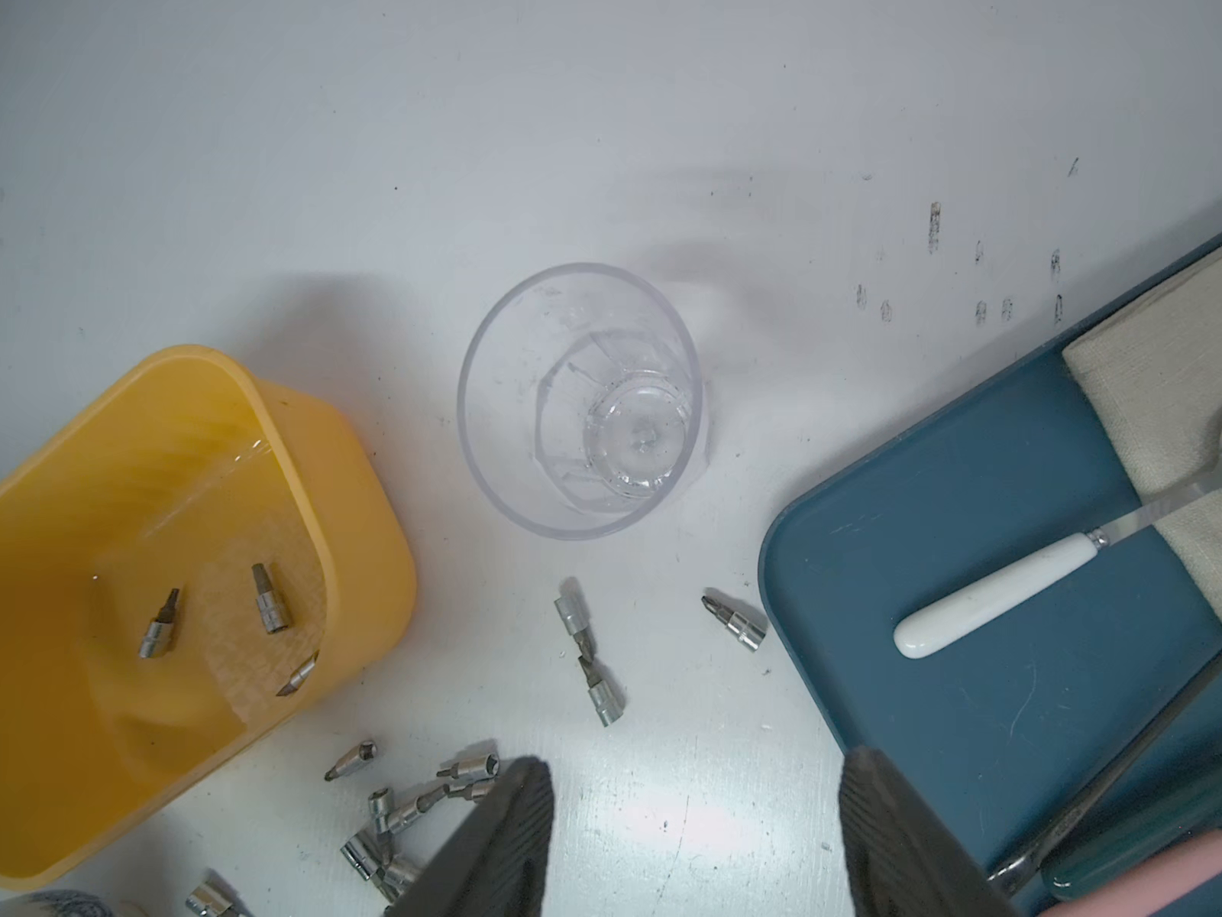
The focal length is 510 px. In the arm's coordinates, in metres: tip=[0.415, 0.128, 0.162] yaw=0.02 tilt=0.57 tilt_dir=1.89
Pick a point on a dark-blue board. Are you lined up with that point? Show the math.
Dark-blue board: pixel (1000, 717)
Going straight down, the gripper lands at: (715, 614)
Gap right in the picture ≈ 0.119 m
Gap up in the picture ≈ -0.035 m
Picture right, in the arm's axes = (cos(yaw), sin(yaw)) = (cos(0.02), sin(0.02)) = (1.000, 0.020)
Picture up, in the arm's axes = (-sin(yaw), cos(yaw)) = (-0.020, 1.000)
Move = gap right · picture right + gap up · picture up = 0.119 · (1.000, 0.020) + (-0.035) · (-0.020, 1.000) = (0.120, -0.033) m
Goal = tip + move = (0.415, 0.128) + (0.120, -0.033) = (0.535, 0.095) m
Distance to move = √(0.120² + (-0.033)²) = 0.124 m
Lined up (within 0.02 m)? 0.124 ≥ 0.02, so no
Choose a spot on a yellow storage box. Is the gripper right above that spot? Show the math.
Yellow storage box: pixel (211, 472)
Going straight down, the gripper lands at: (715, 614)
Gap right in the picture ≈ -0.288 m
Gap up in the picture ≈ 0.064 m
Picture right, in the arm's axes = (cos(yaw), sin(yaw)) = (cos(0.02), sin(0.02)) = (1.000, 0.020)
Picture up, in the arm's axes = (-sin(yaw), cos(yaw)) = (-0.020, 1.000)
Move = gap right · picture right + gap up · picture up = -0.288 · (1.000, 0.020) + 0.064 · (-0.020, 1.000) = (-0.289, 0.058) m
Goal = tip + move = (0.415, 0.128) + (-0.289, 0.058) = (0.126, 0.186) m
Distance to move = √((-0.289)² + 0.058²) = 0.295 m
Lined up (within 0.02 m)? 0.295 ≥ 0.02, so no
